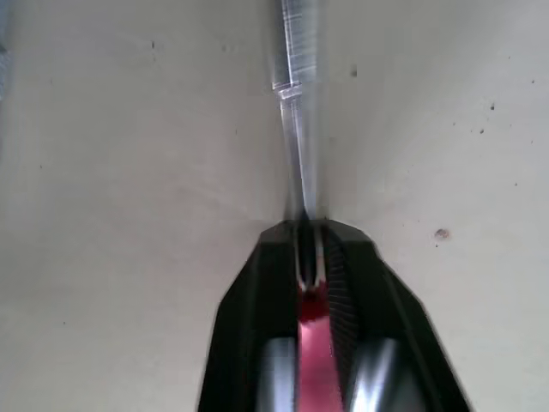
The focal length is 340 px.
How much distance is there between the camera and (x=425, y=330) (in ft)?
0.209

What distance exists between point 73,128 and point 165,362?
7.7cm

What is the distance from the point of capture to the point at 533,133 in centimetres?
9.0

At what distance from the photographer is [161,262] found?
9.8 cm

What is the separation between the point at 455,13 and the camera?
8.0 cm

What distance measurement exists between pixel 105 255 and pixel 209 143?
0.046 meters

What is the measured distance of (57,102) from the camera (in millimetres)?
81

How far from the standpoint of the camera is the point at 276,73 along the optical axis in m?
0.082

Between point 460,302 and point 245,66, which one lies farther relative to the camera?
point 460,302

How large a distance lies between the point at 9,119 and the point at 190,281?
0.062 metres

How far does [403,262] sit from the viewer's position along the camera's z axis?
0.100 m

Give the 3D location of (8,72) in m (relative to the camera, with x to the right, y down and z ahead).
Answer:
(-0.064, -0.031, 0.078)

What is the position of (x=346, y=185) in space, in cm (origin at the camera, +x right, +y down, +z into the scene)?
(1.9, -0.5, 9.2)

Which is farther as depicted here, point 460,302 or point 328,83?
point 460,302

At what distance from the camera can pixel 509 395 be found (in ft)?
0.374

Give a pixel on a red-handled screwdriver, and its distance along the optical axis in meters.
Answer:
[295, 87], 0.084 meters

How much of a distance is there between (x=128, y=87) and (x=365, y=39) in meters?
0.059
